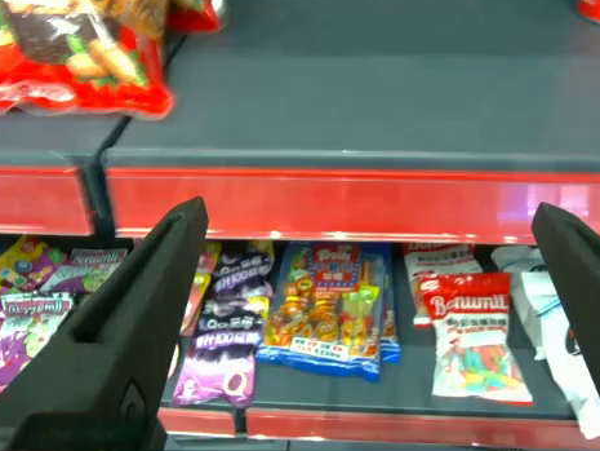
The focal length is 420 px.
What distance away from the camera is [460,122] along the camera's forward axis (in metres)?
0.24

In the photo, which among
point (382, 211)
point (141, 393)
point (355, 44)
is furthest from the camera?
point (355, 44)

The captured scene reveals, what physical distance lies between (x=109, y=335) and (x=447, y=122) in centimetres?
21.2

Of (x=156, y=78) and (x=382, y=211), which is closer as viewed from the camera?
(x=382, y=211)

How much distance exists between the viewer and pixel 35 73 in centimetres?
27.6

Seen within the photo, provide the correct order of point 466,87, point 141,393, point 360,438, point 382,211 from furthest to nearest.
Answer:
point 360,438
point 466,87
point 382,211
point 141,393

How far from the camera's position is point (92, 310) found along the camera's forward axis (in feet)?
0.29

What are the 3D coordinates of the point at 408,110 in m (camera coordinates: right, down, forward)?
(0.065, -0.069, 0.250)

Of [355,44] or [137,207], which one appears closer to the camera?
[137,207]

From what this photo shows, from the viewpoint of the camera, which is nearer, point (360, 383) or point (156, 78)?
point (156, 78)

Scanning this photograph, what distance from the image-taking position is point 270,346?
55.0cm

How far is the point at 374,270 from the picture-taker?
0.61m

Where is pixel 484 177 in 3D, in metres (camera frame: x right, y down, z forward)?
(0.095, -0.025, 0.210)

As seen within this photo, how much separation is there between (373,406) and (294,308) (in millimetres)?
162

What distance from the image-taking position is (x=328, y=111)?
257 mm

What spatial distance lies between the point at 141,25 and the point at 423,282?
464 mm

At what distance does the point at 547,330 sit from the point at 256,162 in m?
0.47

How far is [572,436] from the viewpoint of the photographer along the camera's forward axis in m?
0.47

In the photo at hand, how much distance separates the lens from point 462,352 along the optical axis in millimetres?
523

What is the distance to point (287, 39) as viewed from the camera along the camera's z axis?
33.5 centimetres

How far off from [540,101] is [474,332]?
36.9cm

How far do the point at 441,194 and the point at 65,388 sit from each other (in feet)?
0.62

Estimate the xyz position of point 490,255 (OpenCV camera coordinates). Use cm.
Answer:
(29.9, 4.7, 63.6)
